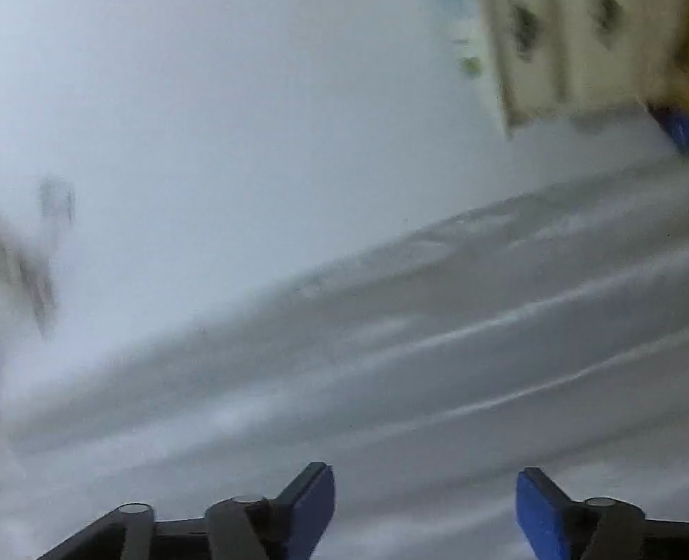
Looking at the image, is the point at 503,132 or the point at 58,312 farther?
the point at 58,312

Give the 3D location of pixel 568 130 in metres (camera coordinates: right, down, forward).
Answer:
(0.530, -0.380, 1.154)

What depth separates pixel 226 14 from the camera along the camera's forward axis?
1176 mm

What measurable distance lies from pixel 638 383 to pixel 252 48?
118.7cm

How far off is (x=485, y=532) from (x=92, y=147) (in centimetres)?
141.9

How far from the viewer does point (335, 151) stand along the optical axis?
4.600 feet

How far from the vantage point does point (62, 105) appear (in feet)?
4.20

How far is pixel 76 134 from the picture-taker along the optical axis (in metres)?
1.34

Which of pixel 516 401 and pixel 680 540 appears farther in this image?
pixel 516 401

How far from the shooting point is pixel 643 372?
0.81 m

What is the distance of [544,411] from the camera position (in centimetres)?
85.4

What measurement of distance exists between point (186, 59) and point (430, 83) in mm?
642

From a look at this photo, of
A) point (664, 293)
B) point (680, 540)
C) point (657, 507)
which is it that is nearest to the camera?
point (680, 540)

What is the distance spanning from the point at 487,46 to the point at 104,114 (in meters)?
1.03

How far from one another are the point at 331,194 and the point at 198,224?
41.0cm

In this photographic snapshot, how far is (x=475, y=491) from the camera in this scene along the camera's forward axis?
827 mm

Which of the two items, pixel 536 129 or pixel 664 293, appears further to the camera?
pixel 536 129

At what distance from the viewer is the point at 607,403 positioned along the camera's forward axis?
0.81 m

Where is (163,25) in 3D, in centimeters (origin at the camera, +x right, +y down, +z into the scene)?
(-48.2, -66.0, 117.4)

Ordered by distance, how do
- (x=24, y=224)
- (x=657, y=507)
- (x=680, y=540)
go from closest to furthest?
(x=680, y=540), (x=657, y=507), (x=24, y=224)

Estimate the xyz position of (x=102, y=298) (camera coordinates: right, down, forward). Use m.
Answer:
(-0.846, 0.040, 1.678)

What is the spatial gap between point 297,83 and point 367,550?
112.4 cm

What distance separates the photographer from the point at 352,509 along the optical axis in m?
0.89
